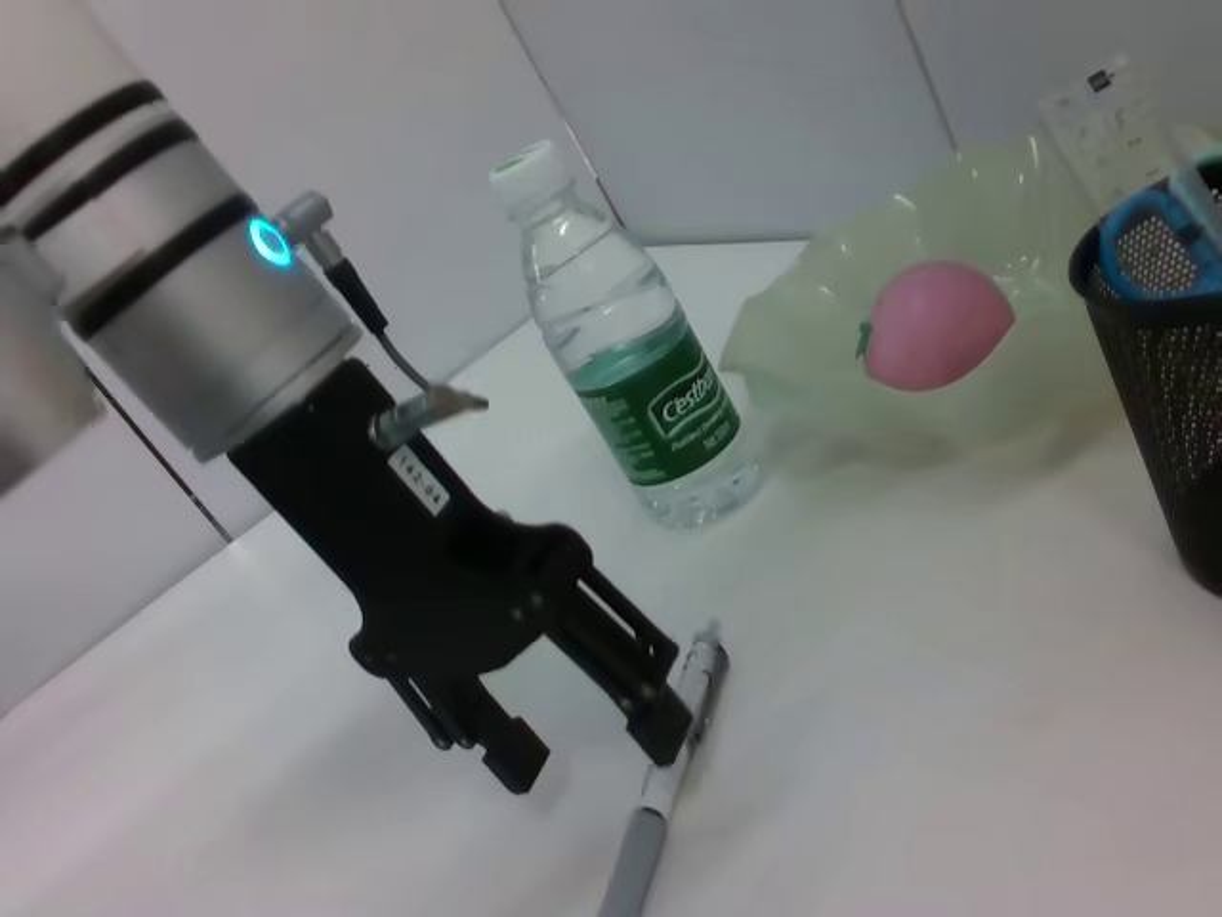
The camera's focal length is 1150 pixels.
False or true: from the camera, it is false that the bottle at column 640, row 363 is right of the peach?
true
Which would survive longer if the image were gradually cropped from the left: the bottle at column 640, row 363 or the peach?
the peach
